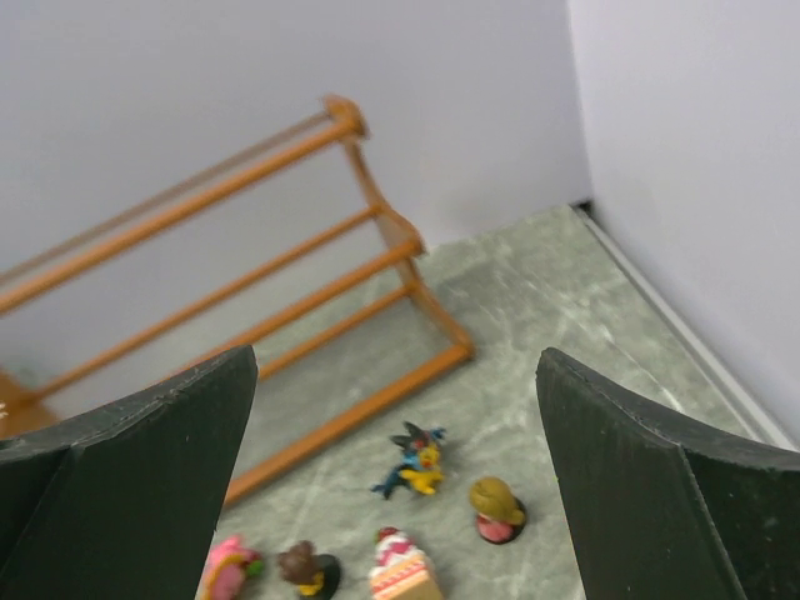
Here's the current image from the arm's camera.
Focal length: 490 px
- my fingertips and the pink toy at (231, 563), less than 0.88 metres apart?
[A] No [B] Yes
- B
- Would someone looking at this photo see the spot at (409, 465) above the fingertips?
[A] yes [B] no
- B
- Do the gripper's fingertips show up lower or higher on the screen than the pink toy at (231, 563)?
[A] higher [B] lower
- A
